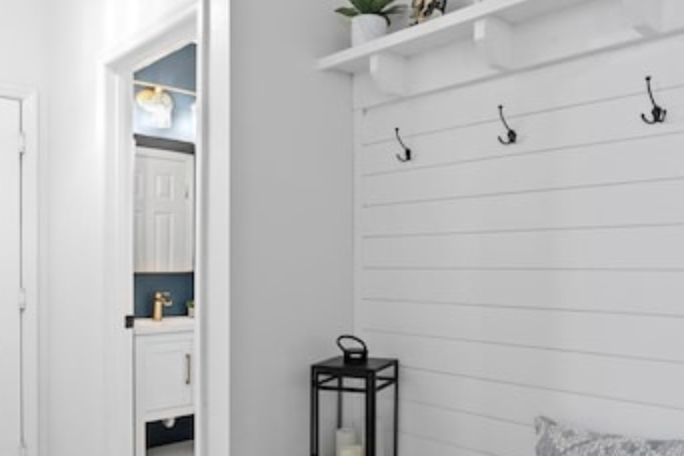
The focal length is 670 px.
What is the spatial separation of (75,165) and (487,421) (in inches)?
92.3

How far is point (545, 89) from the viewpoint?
198cm

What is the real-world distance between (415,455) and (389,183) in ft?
3.26

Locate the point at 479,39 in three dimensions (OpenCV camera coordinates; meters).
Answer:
(0.41, -0.56, 1.96)

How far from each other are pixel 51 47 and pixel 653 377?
3297 mm

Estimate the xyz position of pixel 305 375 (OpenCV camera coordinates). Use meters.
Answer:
(-0.13, 0.53, 2.39)

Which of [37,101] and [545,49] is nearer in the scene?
[545,49]

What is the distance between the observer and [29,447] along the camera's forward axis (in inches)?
139

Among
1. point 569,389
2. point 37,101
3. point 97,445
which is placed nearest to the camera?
point 569,389

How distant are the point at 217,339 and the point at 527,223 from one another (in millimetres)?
1087

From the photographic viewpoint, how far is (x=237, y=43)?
2.29m

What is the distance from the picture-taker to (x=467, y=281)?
2186 mm

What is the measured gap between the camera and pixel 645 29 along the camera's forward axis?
5.48ft

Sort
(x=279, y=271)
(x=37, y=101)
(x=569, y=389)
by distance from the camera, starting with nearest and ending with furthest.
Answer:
1. (x=569, y=389)
2. (x=279, y=271)
3. (x=37, y=101)

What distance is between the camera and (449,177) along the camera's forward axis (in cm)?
226

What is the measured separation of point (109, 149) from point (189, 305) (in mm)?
1198

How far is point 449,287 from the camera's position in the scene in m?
2.24

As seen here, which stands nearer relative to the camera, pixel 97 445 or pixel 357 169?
pixel 357 169

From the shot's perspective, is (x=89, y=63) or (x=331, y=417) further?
(x=89, y=63)

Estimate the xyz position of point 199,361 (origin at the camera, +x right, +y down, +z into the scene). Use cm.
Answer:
(-48, 45, 230)

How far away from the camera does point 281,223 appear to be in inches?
92.9

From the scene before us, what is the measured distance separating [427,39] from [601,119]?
2.05ft

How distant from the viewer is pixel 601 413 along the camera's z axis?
5.84ft
